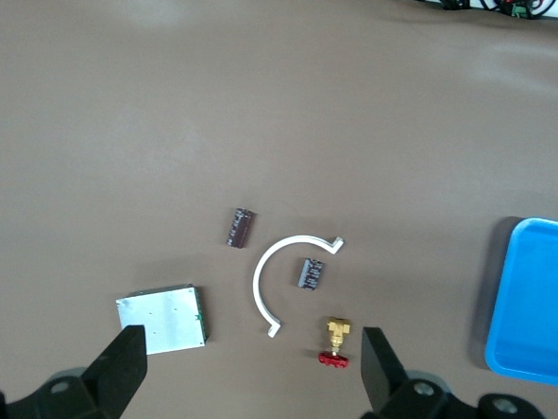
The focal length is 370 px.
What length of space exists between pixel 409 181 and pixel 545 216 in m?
0.237

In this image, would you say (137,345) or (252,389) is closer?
(137,345)

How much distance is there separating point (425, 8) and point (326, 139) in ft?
0.886

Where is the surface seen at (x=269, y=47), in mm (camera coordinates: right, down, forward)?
(-16, -268, 604)

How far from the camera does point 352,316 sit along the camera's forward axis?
2.050 feet

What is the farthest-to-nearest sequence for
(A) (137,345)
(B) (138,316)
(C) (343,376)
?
(C) (343,376) → (B) (138,316) → (A) (137,345)

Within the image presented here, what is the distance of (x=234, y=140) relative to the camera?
24.11 inches

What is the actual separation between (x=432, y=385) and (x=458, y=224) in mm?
570

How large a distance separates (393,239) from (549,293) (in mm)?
280

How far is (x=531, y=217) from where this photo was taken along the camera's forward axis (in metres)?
0.612

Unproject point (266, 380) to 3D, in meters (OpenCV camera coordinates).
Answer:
(-0.021, 0.297, 0.633)

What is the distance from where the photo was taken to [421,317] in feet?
2.045

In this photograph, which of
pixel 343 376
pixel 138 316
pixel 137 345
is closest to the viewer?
pixel 137 345

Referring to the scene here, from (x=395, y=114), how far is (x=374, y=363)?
54.5 centimetres

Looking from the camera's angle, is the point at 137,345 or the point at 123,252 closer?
the point at 137,345

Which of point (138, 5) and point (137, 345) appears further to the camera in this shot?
point (138, 5)

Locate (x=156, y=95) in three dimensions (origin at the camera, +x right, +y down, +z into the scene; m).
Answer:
(-0.206, -0.192, 0.610)

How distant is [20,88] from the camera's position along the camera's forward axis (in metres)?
0.612

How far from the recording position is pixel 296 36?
60.3cm

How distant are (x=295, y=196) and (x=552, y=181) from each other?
430 millimetres

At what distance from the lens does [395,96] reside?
1.986 ft

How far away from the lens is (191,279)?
62.6 centimetres

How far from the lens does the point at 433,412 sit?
95mm
